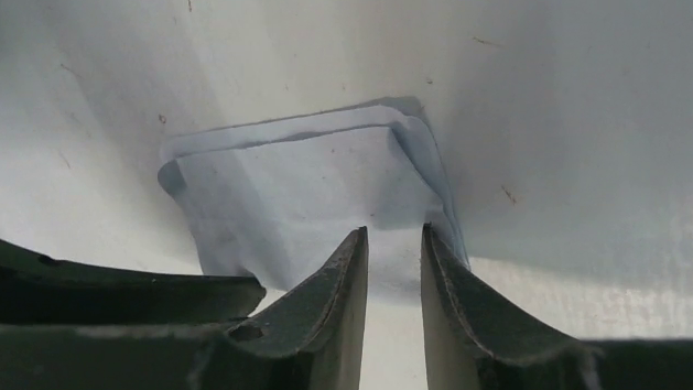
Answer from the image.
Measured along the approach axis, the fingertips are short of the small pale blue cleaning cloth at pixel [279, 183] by 31 mm.
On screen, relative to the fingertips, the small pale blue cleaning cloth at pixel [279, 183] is higher.
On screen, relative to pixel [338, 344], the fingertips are higher.
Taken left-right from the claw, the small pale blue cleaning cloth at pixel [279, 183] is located 43 mm left.
